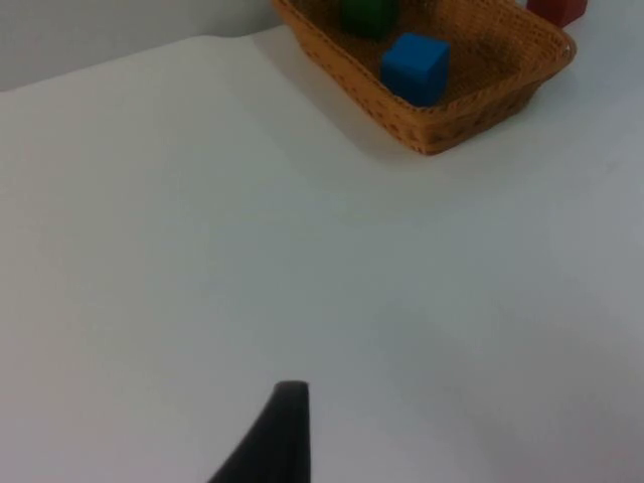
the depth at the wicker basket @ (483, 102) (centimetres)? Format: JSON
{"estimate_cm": 53}
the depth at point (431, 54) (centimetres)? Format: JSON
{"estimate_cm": 58}
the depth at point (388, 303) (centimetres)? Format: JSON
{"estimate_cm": 48}
